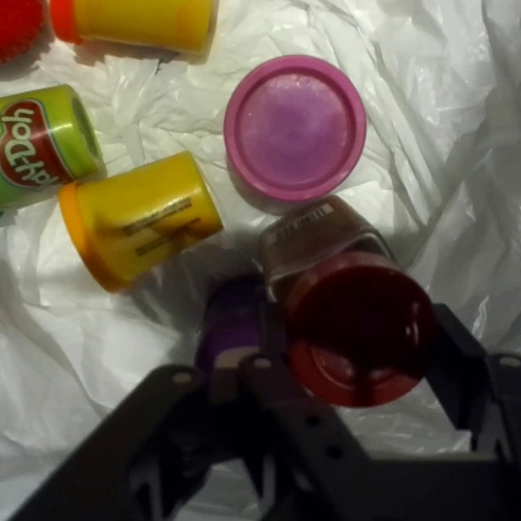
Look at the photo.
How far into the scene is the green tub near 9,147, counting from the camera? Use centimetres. 20.5
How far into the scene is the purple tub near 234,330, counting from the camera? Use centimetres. 21.2
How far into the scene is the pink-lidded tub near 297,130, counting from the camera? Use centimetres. 19.4
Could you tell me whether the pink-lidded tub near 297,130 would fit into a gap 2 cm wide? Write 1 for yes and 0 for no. 0
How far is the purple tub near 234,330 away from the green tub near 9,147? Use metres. 0.112
